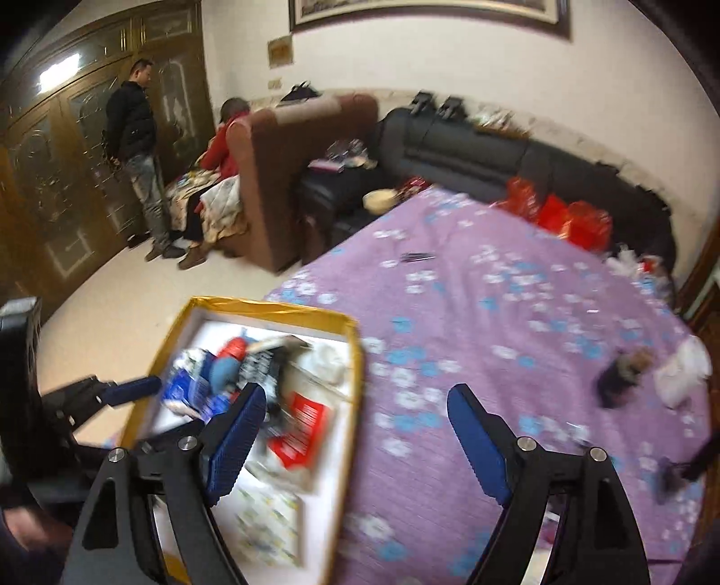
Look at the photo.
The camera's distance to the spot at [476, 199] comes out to 1.22 m.
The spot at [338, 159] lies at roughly 1.34 m from the camera.
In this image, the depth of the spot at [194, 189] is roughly 1.66 m.
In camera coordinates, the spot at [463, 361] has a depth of 0.32 m.
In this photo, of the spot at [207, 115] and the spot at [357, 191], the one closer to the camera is the spot at [357, 191].
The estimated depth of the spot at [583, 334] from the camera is 0.33 m.
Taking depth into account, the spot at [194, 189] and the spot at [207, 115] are 1.36 m apart.
